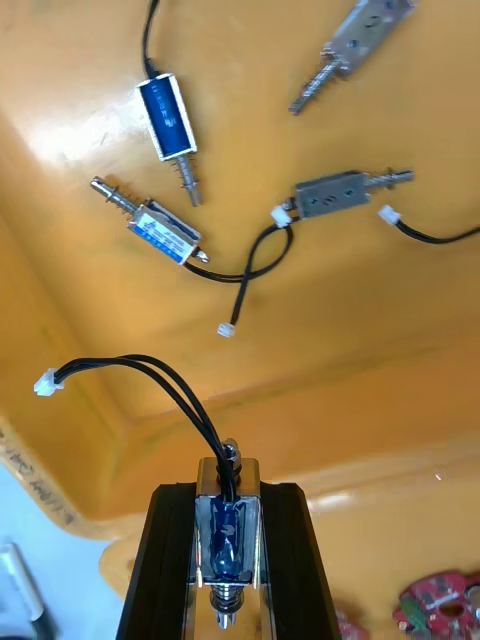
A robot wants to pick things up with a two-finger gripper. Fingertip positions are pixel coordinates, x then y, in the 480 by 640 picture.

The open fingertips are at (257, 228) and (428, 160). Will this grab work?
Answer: Yes

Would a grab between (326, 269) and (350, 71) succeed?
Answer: No

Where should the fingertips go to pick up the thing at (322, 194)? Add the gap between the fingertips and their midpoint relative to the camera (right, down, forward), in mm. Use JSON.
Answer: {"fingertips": [[327, 145], [347, 228]], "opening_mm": 38, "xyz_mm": [48, -55, 175]}

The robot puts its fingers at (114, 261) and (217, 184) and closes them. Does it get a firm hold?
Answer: No

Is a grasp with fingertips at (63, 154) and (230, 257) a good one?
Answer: Yes

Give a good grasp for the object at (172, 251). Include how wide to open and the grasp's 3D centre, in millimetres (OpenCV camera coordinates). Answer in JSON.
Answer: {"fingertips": [[128, 245], [168, 180]], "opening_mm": 37, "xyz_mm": [-38, -45, 182]}

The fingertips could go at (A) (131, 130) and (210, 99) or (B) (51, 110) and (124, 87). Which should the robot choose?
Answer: A

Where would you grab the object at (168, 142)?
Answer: [[131, 137], [215, 107]]

